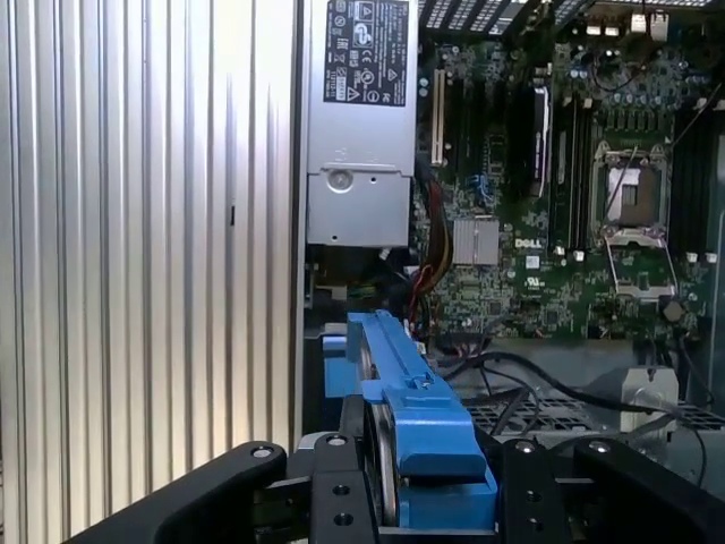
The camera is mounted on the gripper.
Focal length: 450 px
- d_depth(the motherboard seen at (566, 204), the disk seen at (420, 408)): 321 mm.
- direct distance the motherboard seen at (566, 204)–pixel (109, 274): 456 mm.
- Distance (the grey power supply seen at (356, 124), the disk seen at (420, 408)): 210 mm.
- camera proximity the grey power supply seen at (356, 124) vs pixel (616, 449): Pixel (616, 449).
